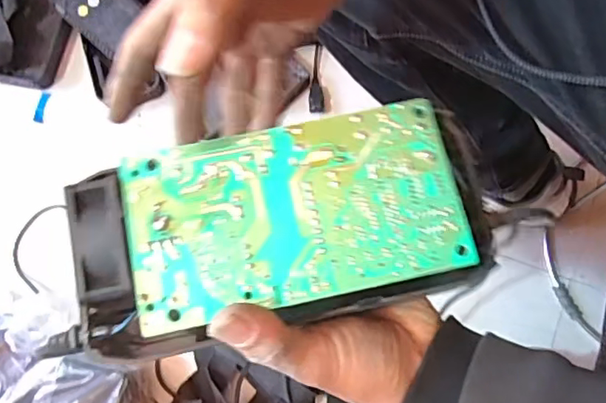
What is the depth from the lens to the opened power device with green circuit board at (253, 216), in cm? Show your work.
Edge pixels: (73, 272), (474, 184)
Physical size across the view: about 20.9 cm
Size in pixels = sqrt((474 - 73)^2 + (272 - 184)^2) = 411 px
Focal length: about 560 px
Distance = focal length * physical size / size in pixels = 560 * 20.9 / 411 = 28.5 cm
